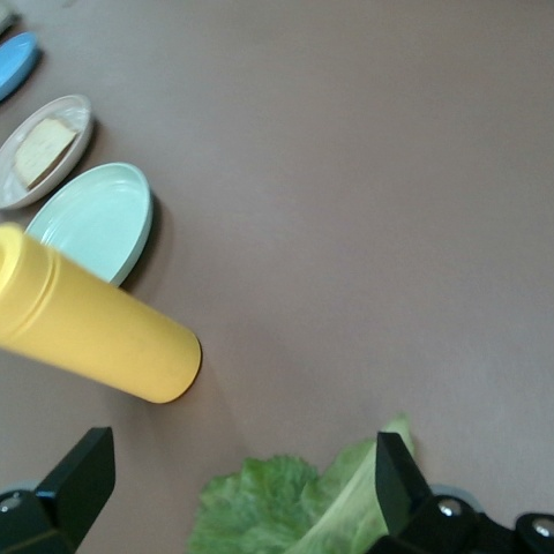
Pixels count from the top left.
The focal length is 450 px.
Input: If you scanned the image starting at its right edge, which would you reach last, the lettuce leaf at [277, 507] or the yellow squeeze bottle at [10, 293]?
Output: the yellow squeeze bottle
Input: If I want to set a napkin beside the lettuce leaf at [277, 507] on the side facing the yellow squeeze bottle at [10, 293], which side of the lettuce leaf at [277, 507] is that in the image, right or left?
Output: left
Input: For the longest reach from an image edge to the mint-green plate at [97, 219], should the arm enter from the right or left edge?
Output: right
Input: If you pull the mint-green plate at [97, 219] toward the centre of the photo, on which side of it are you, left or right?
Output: right
